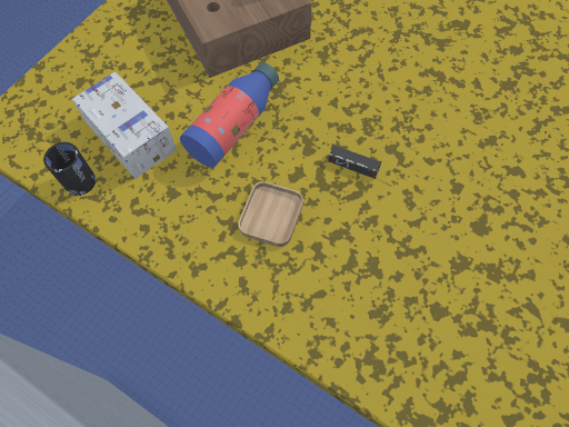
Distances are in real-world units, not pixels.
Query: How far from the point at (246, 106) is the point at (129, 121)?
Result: 0.126 m
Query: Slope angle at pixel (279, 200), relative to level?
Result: 0 degrees
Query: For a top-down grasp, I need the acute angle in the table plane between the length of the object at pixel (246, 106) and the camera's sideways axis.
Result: 55 degrees
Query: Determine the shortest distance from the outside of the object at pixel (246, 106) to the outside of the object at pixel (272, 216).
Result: 0.047 m
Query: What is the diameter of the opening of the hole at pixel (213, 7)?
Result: 0.016 m
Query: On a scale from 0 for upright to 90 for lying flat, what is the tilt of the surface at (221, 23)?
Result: 90 degrees
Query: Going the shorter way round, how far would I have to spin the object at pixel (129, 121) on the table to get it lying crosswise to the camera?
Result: 48 degrees
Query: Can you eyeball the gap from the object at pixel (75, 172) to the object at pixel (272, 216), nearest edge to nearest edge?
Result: 0.170 m
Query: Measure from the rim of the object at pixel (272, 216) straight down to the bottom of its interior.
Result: 0.008 m
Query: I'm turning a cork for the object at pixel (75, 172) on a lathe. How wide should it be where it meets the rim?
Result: 0.030 m
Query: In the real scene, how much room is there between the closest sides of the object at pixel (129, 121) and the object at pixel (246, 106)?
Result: 0.010 m
